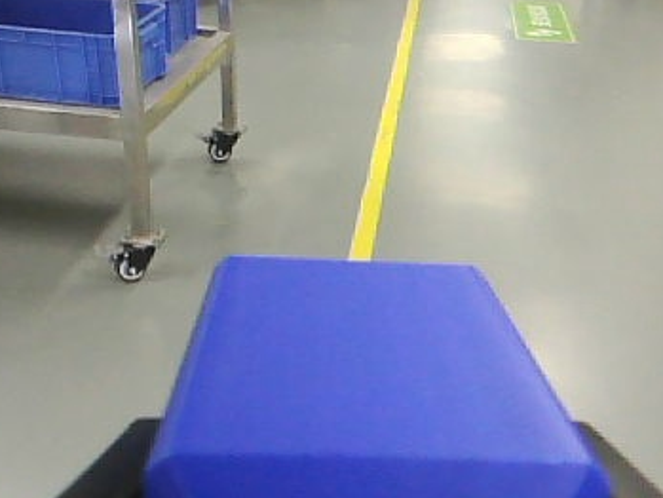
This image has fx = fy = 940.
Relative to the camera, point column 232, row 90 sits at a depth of 8.7 feet.
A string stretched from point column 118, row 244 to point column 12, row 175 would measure 2.2 feet.
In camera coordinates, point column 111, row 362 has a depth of 6.1 feet.
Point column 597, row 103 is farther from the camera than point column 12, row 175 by 2.4 feet.
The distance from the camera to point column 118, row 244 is 6.9 feet.
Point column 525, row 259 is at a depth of 7.6 feet.
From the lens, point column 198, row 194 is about 8.4 feet away.
